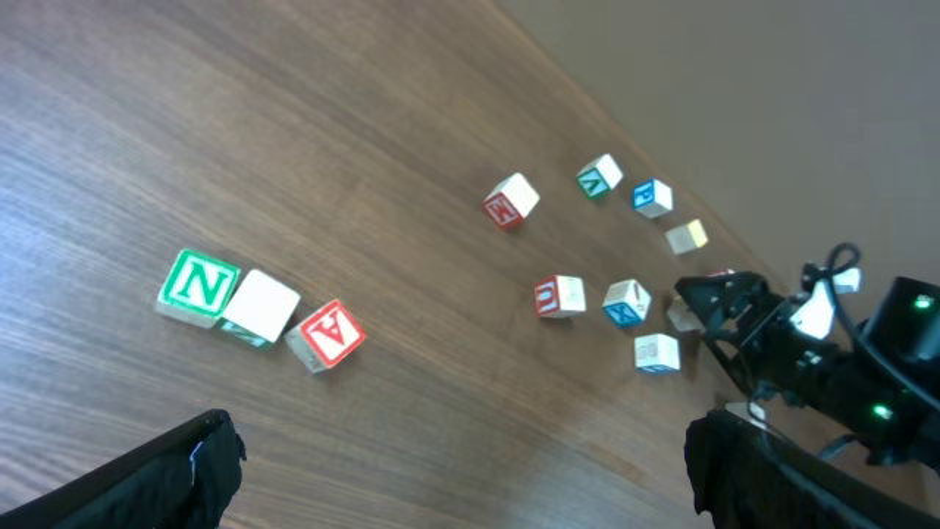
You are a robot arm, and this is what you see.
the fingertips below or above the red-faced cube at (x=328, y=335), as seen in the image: Below
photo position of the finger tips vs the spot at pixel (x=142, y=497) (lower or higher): Higher
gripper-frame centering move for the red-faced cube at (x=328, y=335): Left by 8.0 centimeters, down by 8.2 centimeters
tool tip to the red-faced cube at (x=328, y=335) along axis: 15.4 centimeters
